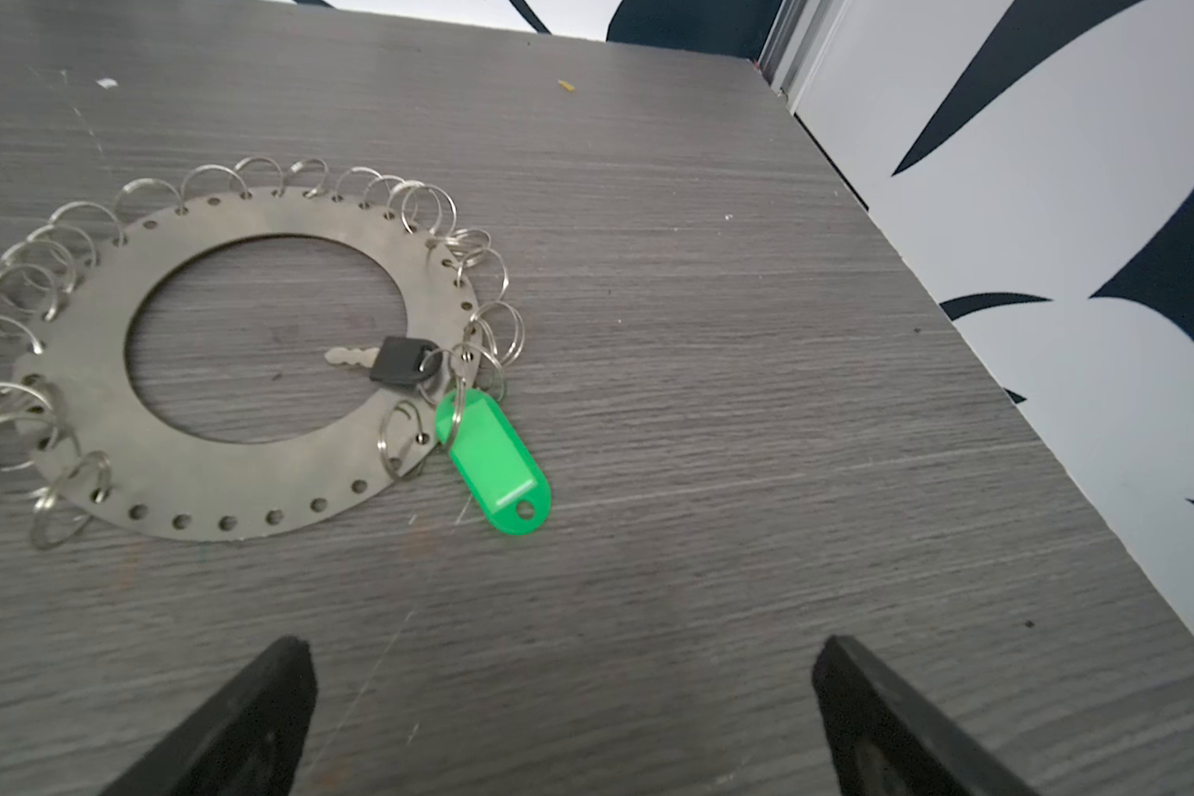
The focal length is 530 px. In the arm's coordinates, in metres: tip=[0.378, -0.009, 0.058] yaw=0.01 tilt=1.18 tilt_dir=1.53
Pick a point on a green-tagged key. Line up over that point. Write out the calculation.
Green-tagged key: pixel (505, 482)
Where the gripper would land: (536, 713)
Offset right in the picture ≈ -0.012 m
Offset up in the picture ≈ 0.053 m
Picture right, in the arm's axes = (cos(yaw), sin(yaw)) = (cos(0.01), sin(0.01)) = (1.000, 0.010)
Picture up, in the arm's axes = (-sin(yaw), cos(yaw)) = (-0.010, 1.000)
Move = offset right × picture right + offset up × picture up = -0.012 × (1.000, 0.010) + 0.053 × (-0.010, 1.000) = (-0.013, 0.053) m
Target = tip + move = (0.378, -0.009) + (-0.013, 0.053) = (0.365, 0.044) m
Length of the move = √((-0.013)² + 0.053²) = 0.055 m
Already lined up (within 0.02 m)? 0.055 ≥ 0.02, so no
